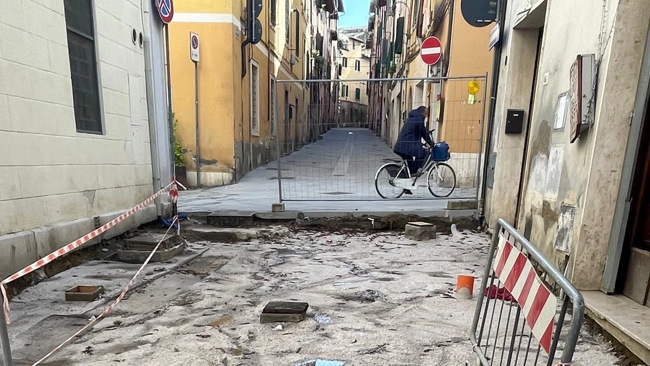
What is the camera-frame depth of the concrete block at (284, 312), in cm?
293.6
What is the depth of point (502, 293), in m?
3.21
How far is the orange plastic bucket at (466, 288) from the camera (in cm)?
342.0
